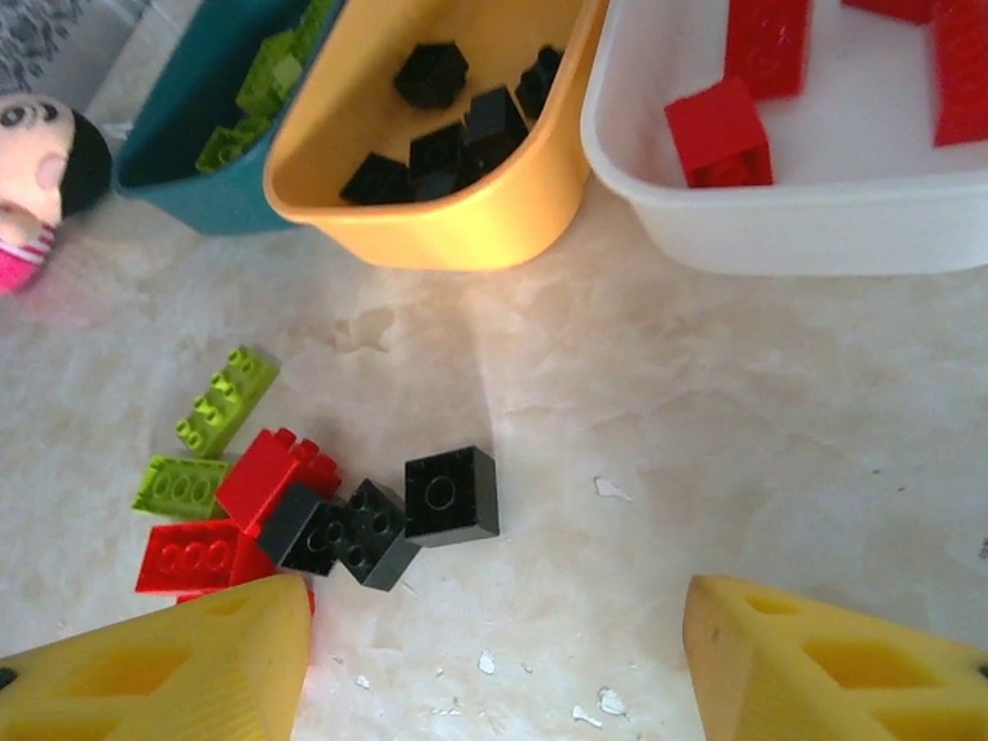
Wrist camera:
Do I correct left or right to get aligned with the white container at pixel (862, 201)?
right
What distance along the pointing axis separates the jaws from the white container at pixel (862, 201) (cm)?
10.1 cm
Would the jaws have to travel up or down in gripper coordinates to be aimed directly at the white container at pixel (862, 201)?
up
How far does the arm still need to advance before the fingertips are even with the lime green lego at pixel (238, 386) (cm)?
22.7 cm
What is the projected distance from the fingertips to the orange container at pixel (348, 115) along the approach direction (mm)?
307 mm
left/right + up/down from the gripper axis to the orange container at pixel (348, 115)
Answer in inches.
3.3 in to the left, 2.2 in up
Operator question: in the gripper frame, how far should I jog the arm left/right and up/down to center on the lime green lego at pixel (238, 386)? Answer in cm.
13.9 cm to the left, 7.6 cm down
